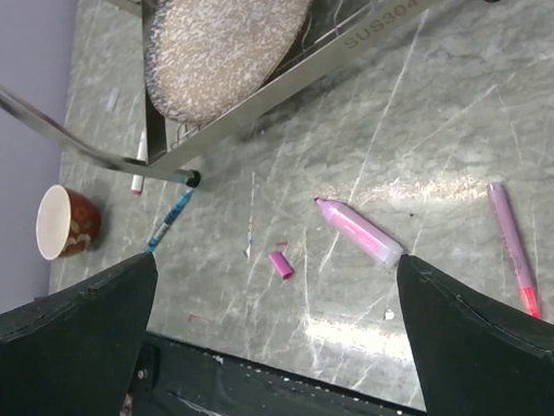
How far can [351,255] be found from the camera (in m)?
0.40

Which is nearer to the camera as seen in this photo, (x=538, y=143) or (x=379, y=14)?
(x=538, y=143)

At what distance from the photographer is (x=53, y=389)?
3.50 inches

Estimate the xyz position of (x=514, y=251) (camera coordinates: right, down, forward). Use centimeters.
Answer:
(17.4, 3.2, 30.6)

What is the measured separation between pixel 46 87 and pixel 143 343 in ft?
1.81

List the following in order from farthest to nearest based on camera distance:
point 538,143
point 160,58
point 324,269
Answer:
point 160,58
point 324,269
point 538,143

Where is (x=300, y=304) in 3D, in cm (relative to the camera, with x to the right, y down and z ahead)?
(2.4, 9.8, 43.1)

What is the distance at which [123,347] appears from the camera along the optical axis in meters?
0.12

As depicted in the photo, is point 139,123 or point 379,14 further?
point 139,123

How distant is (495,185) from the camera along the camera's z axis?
12.63 inches

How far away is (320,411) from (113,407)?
0.33 m

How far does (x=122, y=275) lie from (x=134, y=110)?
1.961 feet

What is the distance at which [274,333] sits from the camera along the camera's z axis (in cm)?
44.8

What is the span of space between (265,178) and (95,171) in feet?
1.27

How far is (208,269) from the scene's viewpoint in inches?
20.62

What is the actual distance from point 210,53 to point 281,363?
0.35m

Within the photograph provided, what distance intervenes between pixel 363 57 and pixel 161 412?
1.600 feet

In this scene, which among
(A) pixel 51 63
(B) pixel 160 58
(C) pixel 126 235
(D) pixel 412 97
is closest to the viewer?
(D) pixel 412 97

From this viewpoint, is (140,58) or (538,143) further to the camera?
(140,58)

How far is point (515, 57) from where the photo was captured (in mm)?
325

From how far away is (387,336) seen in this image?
368 millimetres

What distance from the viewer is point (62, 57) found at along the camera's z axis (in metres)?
0.85

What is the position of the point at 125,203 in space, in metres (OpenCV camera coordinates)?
(-0.231, -0.006, 0.656)
